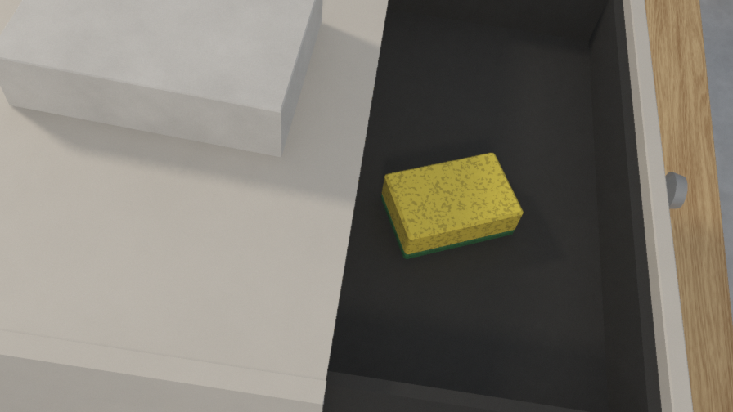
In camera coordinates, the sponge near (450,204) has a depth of 52.4 cm.
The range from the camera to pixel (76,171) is 44.3 cm.
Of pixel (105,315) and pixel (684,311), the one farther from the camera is pixel (684,311).
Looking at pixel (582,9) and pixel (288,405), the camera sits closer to pixel (288,405).
